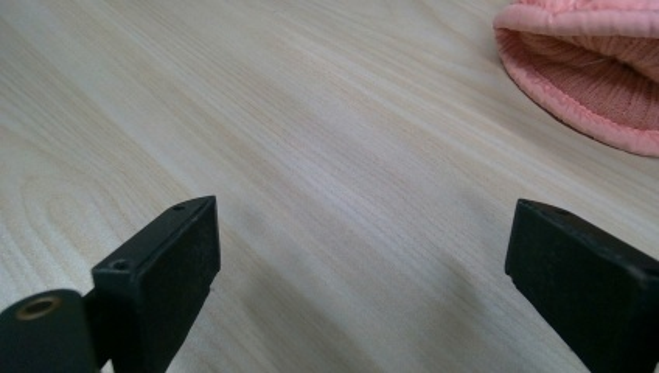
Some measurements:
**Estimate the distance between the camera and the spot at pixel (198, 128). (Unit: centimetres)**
13.8 cm.

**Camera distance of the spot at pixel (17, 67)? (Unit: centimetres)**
15.2 cm.

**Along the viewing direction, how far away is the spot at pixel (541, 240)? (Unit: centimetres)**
7.6 cm.

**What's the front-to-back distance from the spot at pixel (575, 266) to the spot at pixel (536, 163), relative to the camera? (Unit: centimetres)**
6.5 cm.

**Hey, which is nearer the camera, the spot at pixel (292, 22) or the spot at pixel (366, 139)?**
The spot at pixel (366, 139).

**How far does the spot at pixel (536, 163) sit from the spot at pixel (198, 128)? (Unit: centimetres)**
13.7 cm.

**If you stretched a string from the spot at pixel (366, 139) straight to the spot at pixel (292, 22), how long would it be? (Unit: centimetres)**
7.6 cm.

